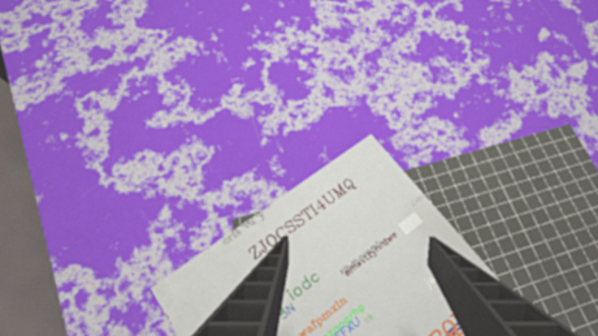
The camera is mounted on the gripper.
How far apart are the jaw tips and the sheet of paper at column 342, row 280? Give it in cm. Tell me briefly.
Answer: The fingertips are 10.2 cm from the sheet of paper at column 342, row 280.
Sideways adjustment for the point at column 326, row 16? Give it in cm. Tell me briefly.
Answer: It's 1.3 cm left.
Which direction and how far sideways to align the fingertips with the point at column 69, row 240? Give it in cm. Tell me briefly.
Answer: For the point at column 69, row 240: 21.0 cm left.
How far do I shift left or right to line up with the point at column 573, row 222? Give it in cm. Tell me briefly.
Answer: That's 18.7 cm right.
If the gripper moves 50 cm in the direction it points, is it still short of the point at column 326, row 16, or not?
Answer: No.
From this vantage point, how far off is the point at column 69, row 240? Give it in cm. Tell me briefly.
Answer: It's roughly 27.0 cm from the lens.
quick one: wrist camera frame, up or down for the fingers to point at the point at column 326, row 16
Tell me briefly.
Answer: Shift up.
